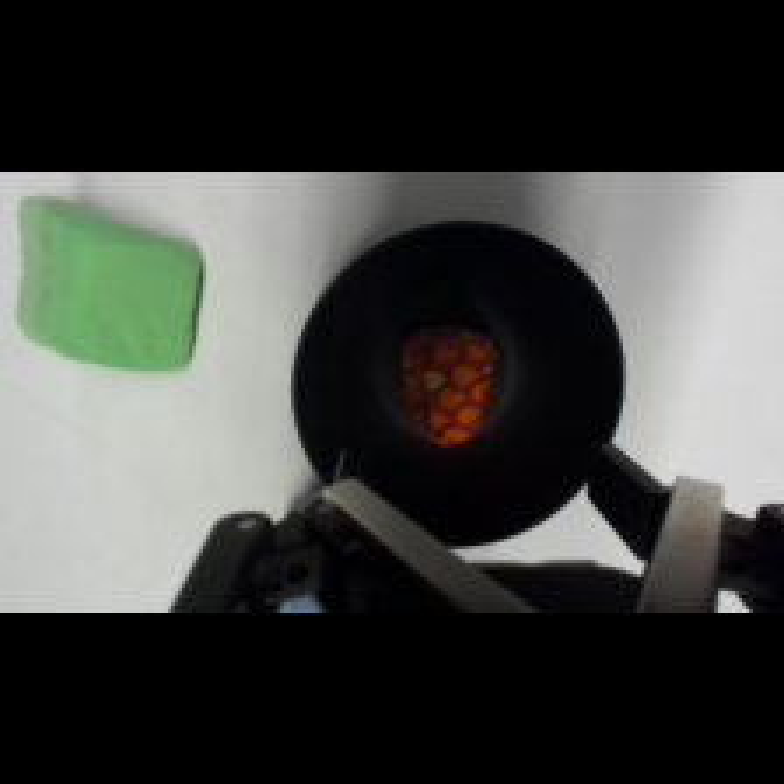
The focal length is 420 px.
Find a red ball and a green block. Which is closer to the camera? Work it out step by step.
Red ball: at (449, 386), depth ≈ 24.7 cm
Green block: at (110, 285), depth ≈ 22.0 cm
Compare the depths: 22.0 < 24.7
Answer: green block
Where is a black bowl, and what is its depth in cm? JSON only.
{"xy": [341, 376], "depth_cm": 25.4}
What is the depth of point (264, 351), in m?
0.27
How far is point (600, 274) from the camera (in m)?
0.27
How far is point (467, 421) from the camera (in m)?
0.25
